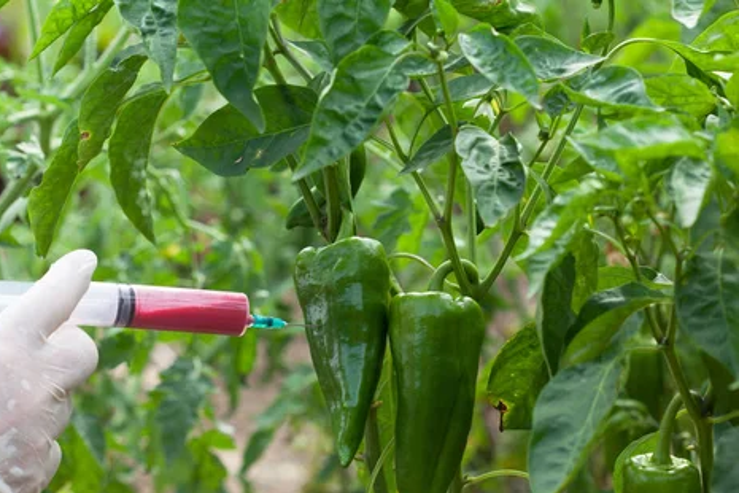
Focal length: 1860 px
Q: Quick check: how far is the syringe located at (110, 307) from the green leaf located at (572, 419)?
A: Around 27.6 centimeters.
